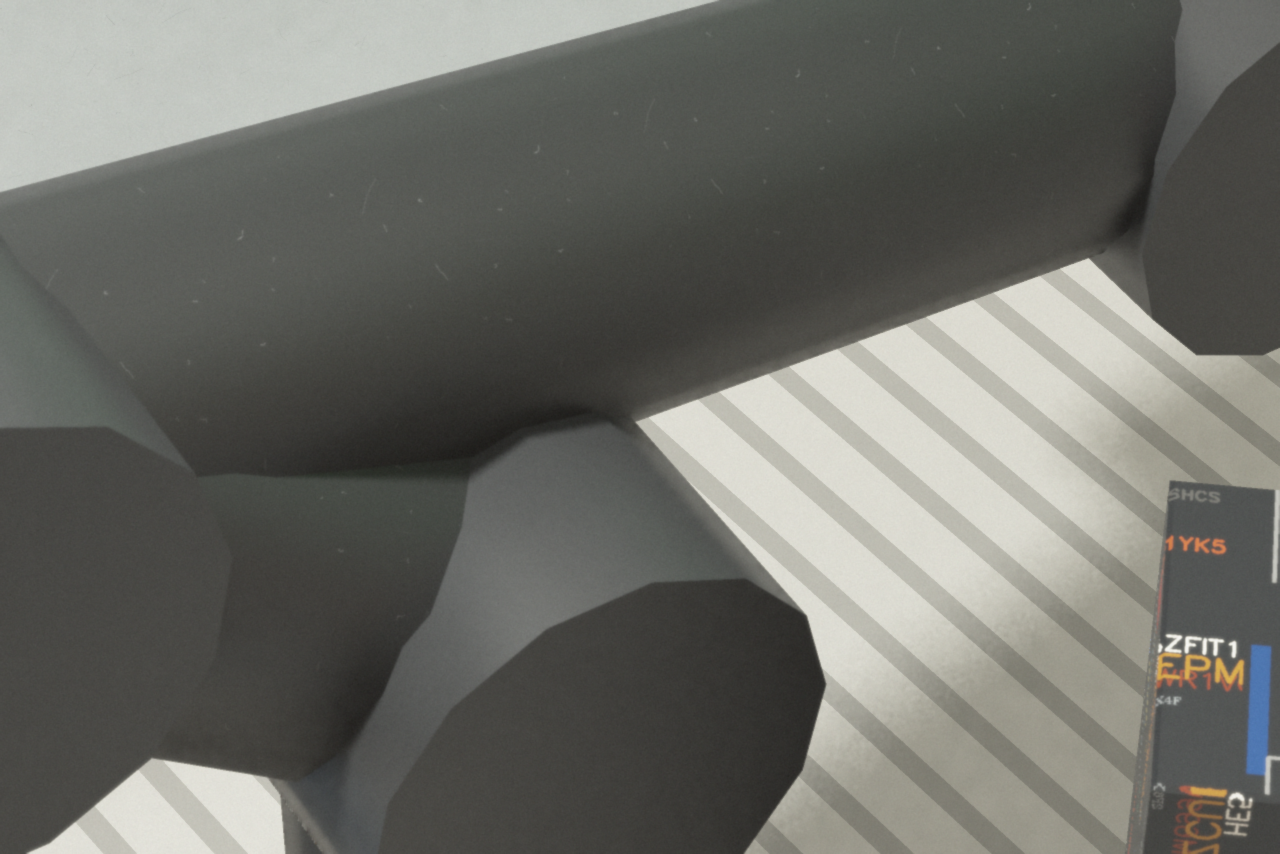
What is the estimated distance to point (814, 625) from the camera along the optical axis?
0.901 metres

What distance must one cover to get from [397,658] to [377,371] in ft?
0.136

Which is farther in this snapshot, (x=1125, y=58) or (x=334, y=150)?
(x=1125, y=58)

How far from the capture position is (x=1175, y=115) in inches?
28.05

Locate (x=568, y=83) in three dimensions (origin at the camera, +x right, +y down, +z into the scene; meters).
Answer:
(-0.011, -0.051, 0.634)

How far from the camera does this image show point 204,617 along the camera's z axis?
0.550 metres

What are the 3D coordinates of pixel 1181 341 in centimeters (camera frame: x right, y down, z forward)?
(9.5, -1.5, 74.3)

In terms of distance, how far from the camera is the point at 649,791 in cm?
62.5

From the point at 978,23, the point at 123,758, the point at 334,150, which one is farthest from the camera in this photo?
the point at 978,23

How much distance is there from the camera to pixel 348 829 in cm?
60.5

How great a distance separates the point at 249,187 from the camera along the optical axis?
0.586m

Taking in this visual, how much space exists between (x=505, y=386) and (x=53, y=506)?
0.101 meters

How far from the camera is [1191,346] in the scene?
745mm

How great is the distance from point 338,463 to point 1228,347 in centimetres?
22.0

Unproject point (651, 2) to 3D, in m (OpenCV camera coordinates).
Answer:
(0.006, -0.221, 2.212)

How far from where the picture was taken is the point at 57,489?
52.1 centimetres

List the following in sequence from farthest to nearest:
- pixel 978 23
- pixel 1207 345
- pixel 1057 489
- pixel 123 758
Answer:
pixel 1057 489 → pixel 1207 345 → pixel 978 23 → pixel 123 758

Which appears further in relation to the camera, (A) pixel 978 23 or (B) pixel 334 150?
(A) pixel 978 23

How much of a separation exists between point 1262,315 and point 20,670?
28.9cm

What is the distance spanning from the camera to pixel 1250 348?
755 millimetres

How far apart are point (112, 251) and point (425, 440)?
0.059 m

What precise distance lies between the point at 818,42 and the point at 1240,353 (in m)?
0.129

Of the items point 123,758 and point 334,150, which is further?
point 334,150
